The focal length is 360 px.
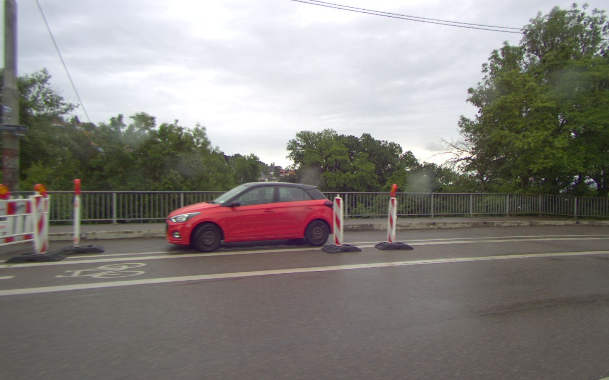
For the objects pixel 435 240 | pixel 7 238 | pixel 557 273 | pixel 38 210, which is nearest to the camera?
pixel 557 273

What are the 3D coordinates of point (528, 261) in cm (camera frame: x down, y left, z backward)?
(138, -448, -703)

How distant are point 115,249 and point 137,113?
2663cm

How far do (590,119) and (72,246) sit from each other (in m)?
18.5

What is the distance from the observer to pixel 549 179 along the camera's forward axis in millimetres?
17315

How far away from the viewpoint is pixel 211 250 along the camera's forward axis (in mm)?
7610

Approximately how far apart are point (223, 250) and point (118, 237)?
10.6 ft

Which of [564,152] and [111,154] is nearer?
[564,152]

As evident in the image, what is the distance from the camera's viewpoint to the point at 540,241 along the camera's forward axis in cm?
953

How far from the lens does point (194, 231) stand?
7.49 metres

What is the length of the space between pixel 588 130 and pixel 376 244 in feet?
49.7

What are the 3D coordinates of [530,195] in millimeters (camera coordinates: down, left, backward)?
(252, -10898, -16920)

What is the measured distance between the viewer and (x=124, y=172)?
29994mm

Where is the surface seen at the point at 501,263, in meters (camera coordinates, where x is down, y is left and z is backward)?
(1.38, -3.85, -6.89)

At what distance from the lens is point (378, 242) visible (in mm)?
8464

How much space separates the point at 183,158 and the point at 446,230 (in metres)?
25.7

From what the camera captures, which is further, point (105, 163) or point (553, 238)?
point (105, 163)

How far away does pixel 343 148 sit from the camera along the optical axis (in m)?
55.6

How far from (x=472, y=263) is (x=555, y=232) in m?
6.43

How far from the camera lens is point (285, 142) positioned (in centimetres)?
6386

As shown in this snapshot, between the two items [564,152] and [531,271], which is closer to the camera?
[531,271]

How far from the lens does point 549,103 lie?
15904 millimetres

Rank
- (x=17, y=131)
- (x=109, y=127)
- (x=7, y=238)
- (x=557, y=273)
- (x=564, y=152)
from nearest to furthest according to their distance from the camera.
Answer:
1. (x=557, y=273)
2. (x=7, y=238)
3. (x=17, y=131)
4. (x=564, y=152)
5. (x=109, y=127)
